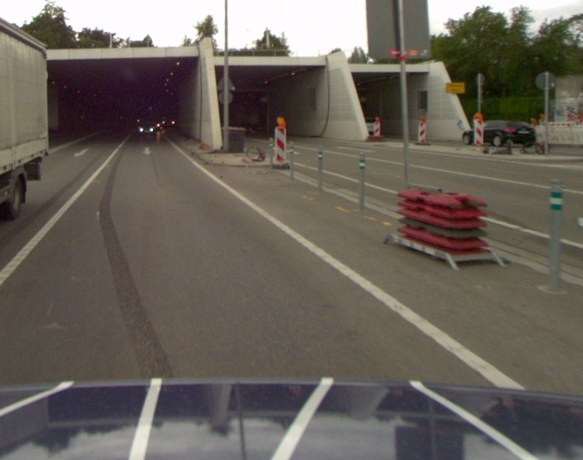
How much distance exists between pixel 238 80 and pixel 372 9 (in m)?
46.5

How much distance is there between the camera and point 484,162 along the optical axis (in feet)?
63.1

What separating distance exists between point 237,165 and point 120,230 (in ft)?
31.6

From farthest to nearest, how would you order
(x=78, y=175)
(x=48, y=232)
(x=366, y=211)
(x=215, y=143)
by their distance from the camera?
1. (x=215, y=143)
2. (x=78, y=175)
3. (x=366, y=211)
4. (x=48, y=232)

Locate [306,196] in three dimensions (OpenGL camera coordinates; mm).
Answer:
(210, 717, -11191)

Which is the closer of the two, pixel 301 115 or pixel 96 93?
pixel 301 115

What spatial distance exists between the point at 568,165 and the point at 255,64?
22.2 meters

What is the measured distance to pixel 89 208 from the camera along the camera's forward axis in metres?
9.22

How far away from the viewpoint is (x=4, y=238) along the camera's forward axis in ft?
22.4

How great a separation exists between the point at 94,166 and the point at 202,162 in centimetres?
403

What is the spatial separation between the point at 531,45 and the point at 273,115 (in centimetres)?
2364

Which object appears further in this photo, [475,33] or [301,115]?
[475,33]

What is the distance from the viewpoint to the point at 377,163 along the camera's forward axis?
62.0ft

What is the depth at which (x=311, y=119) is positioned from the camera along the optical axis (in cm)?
4109

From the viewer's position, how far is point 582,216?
385 inches

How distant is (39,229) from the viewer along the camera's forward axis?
7.48m

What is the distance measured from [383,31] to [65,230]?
532 cm

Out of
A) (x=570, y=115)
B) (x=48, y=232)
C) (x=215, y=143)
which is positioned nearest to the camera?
(x=48, y=232)

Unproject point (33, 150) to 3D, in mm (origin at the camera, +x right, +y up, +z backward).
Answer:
(-4524, 1298, -8094)

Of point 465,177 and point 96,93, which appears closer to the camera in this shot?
point 465,177

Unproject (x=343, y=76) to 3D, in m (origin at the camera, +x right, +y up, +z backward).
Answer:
(3.30, 10.14, -34.18)

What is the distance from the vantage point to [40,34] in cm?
5933

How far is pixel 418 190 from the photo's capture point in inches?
489
